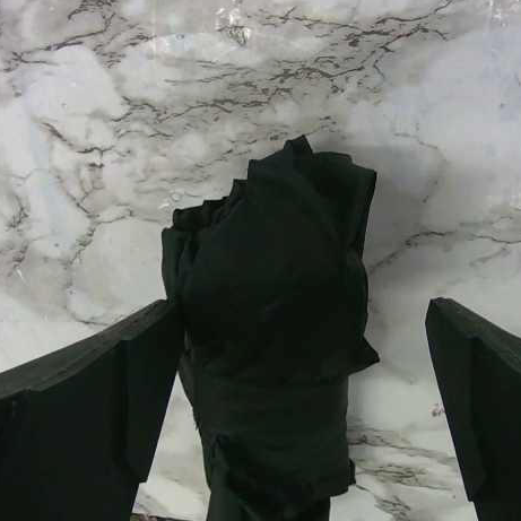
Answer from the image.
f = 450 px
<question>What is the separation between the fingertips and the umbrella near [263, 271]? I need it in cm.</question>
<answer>Close to 2.2 cm.</answer>
